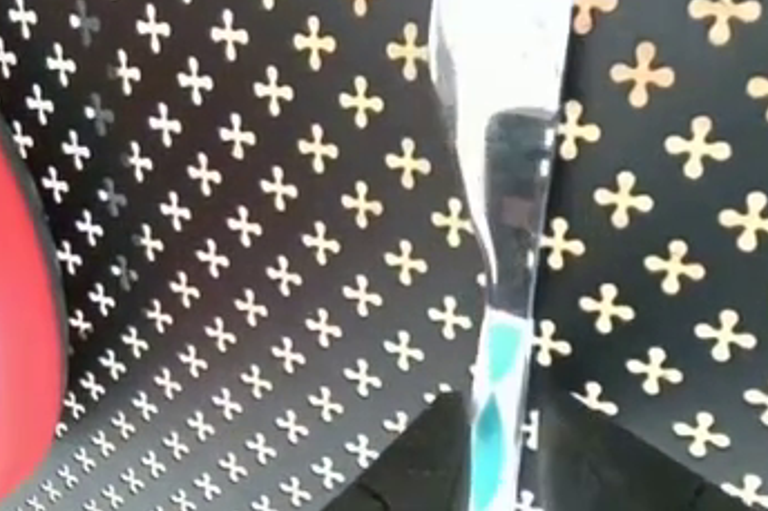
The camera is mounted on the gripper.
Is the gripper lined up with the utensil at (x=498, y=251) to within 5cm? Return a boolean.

True

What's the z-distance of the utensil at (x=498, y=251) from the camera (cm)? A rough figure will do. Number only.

10

